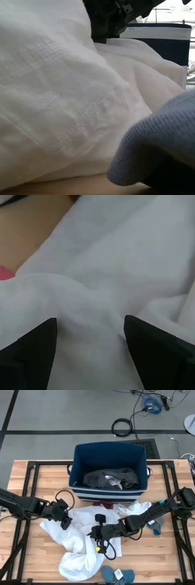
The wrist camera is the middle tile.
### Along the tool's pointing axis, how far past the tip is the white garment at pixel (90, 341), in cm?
I'd say 0.7 cm.

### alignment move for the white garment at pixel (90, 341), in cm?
I'd say 0.0 cm left and 1.7 cm down.

